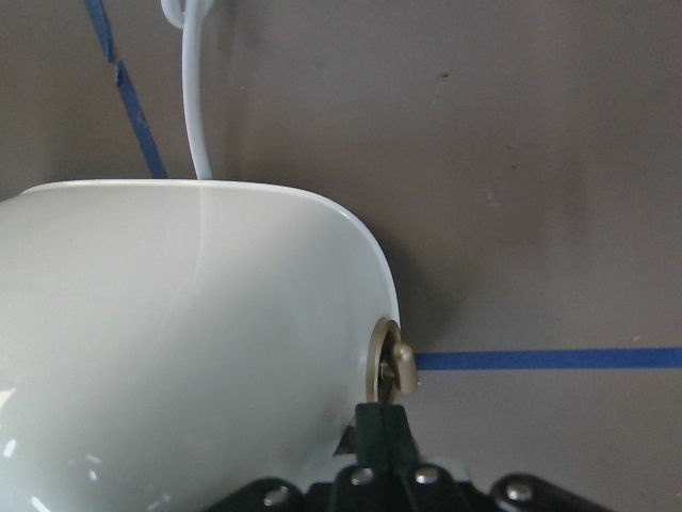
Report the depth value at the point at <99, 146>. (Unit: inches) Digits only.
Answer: 10.4
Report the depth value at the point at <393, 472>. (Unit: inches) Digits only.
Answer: 4.7
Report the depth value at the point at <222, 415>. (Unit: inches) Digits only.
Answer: 5.0
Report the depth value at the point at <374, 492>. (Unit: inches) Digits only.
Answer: 4.2
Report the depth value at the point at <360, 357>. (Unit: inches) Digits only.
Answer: 7.1
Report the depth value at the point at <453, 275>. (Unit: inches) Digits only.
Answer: 8.7
